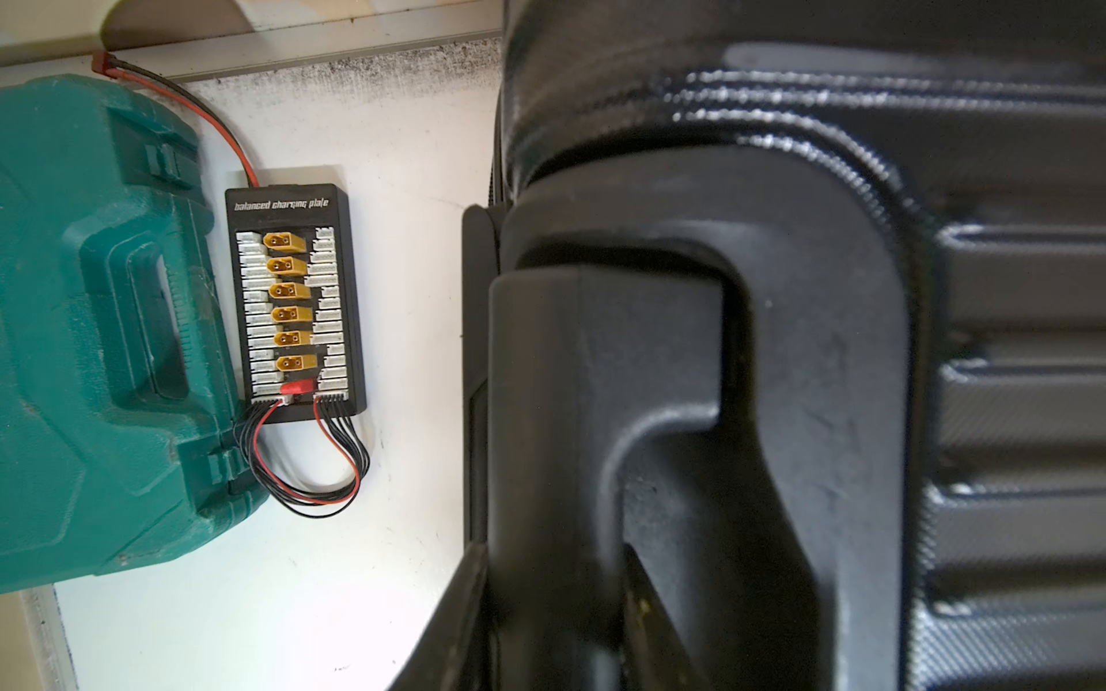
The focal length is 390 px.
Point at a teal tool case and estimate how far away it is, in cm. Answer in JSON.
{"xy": [124, 473], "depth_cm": 20.0}
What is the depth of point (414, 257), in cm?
26.1
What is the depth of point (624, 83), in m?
0.06
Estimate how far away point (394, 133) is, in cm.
25.8
